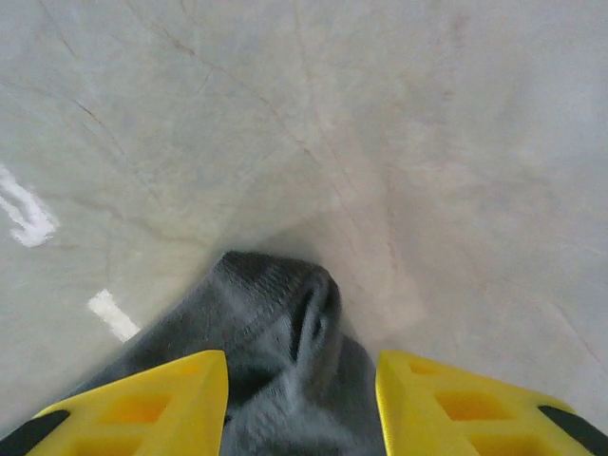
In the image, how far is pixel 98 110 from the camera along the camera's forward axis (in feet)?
0.313

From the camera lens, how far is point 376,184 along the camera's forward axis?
119mm

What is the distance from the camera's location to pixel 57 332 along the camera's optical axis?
0.117 m

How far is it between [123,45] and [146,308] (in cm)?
7.7

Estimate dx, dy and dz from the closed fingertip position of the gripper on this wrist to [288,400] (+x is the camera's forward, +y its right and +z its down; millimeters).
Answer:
(18, -4, 16)

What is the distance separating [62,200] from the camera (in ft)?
0.335

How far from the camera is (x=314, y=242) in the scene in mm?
123

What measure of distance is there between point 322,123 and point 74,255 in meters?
0.082

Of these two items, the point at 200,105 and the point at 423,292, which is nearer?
the point at 200,105

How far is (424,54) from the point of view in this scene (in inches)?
4.19

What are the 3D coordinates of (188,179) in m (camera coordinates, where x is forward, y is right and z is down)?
(0.107, -0.031, -0.014)

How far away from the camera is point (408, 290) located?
5.44 inches

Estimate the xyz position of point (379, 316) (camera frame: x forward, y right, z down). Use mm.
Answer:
(140, 31, 33)

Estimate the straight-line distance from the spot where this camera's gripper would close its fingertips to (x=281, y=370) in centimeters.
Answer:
2.4

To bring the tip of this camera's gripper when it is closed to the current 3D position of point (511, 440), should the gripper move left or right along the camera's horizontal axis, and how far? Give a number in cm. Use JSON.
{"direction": "right", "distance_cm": 3.2}

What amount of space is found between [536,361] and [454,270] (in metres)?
0.075

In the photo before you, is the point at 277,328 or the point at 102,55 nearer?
the point at 102,55

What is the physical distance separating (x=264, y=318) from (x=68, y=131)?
0.243 feet

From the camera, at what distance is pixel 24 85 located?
9.0 centimetres

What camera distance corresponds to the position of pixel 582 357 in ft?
0.577

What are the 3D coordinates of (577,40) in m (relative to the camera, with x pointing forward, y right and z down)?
(0.114, 0.086, -0.058)

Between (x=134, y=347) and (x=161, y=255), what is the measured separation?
3.4 cm

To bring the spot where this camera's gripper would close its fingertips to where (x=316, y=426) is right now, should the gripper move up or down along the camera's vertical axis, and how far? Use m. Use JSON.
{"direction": "down", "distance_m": 0.026}

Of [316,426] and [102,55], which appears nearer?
[102,55]

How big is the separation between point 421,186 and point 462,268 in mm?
39

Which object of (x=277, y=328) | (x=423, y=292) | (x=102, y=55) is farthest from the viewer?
(x=423, y=292)

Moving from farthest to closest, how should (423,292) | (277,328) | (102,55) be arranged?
(423,292) > (277,328) > (102,55)
